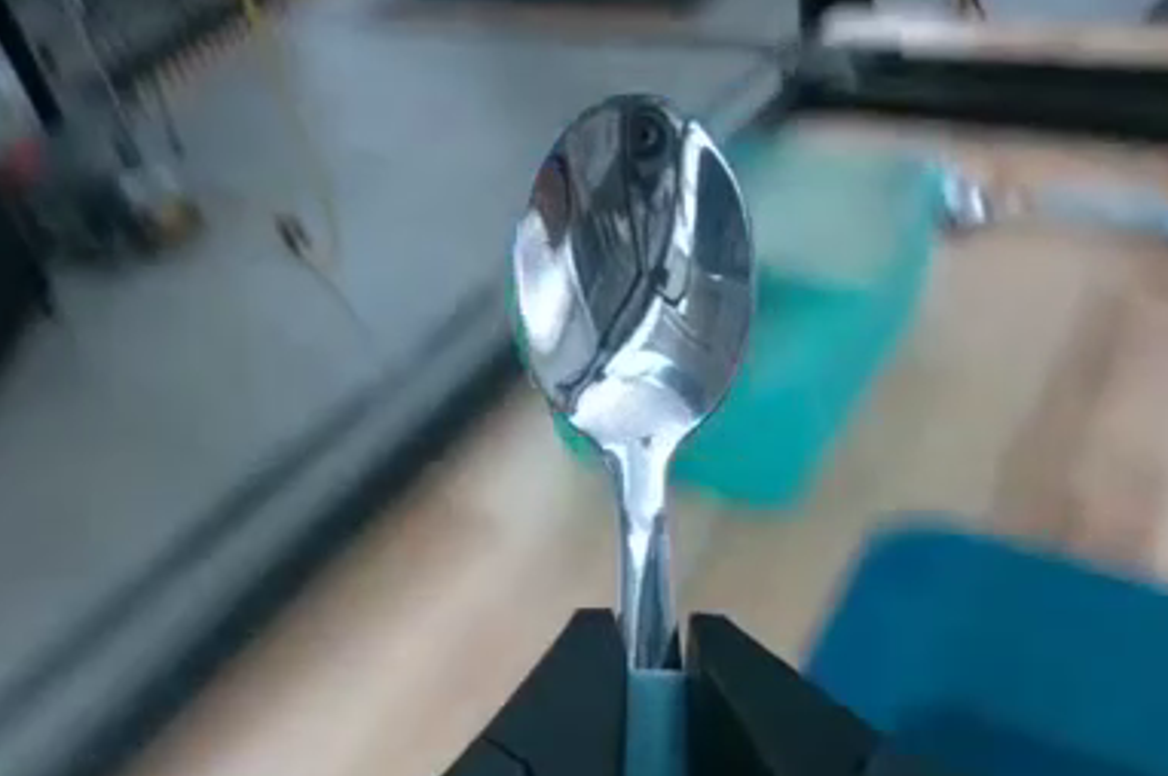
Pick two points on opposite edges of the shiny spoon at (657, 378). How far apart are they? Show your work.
Physical span ≈ 2.3 cm
Edges: (533, 378), (735, 378)
Apparent span = 735 − 533 = 202 px
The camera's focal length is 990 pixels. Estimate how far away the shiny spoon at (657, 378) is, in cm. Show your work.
Distance from the camera = focal length × physical span ÷ apparent span = 990 × 2.3 ÷ 202 = 11.3 cm
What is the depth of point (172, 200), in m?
2.772
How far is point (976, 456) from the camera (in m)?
0.391
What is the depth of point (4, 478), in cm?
200.2
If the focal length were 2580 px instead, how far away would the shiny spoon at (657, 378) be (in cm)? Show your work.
Distance from the camera = focal length × physical span ÷ apparent span = 2580 × 2.3 ÷ 202 = 29.4 cm
